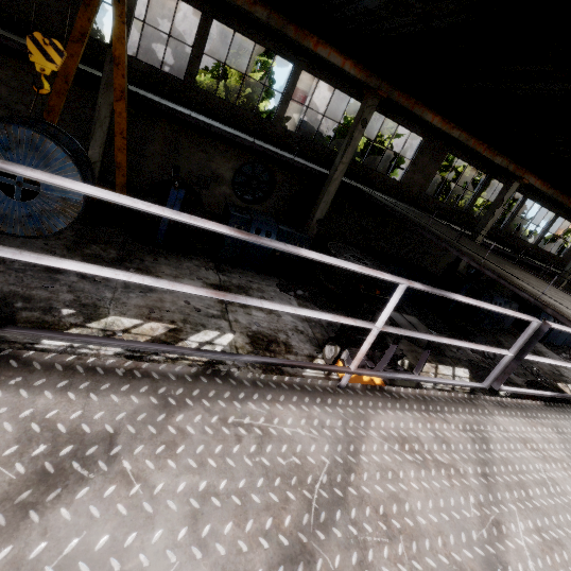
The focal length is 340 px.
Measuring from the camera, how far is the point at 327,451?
1409mm

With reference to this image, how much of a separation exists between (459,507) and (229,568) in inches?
39.7

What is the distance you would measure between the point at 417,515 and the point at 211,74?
24.4 m

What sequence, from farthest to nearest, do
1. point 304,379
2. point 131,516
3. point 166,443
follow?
point 304,379
point 166,443
point 131,516

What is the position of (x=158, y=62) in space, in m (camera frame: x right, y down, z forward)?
(-23.91, -42.38, 62.86)

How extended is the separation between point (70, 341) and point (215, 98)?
619 inches

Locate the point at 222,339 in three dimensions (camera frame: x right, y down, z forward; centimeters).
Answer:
(-155, 131, 855)

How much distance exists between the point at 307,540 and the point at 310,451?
1.05 ft

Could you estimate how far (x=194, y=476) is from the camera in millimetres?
1113

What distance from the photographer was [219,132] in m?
12.9

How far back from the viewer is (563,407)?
2796 millimetres

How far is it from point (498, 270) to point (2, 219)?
11672mm

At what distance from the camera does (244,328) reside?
933 cm

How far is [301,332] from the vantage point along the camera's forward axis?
1036 cm

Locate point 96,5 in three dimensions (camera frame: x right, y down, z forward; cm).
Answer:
(-492, -729, 862)

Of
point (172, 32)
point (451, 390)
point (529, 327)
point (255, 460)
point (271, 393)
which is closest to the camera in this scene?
point (255, 460)

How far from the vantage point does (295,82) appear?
14845 millimetres

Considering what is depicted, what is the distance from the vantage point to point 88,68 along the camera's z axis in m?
11.7

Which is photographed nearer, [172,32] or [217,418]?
[217,418]

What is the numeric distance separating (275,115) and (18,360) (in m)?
16.4

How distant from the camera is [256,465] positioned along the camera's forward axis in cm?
123

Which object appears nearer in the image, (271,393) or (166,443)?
(166,443)

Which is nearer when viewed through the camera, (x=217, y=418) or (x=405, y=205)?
(x=217, y=418)
